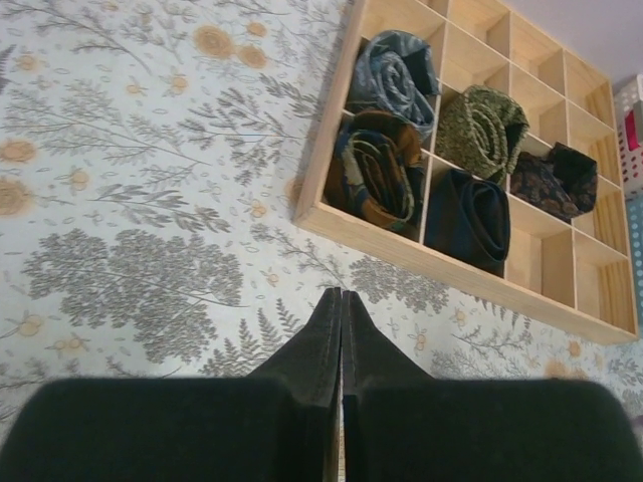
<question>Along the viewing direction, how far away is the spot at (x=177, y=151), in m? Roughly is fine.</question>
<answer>0.39</answer>
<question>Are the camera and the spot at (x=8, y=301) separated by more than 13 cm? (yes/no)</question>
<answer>Yes.</answer>
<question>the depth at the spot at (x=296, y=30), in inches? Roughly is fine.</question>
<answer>20</answer>
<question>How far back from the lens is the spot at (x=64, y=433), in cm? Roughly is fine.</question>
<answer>3</answer>
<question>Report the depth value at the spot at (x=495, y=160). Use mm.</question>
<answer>477</answer>
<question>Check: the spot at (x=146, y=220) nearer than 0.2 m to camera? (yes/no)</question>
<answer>No.</answer>
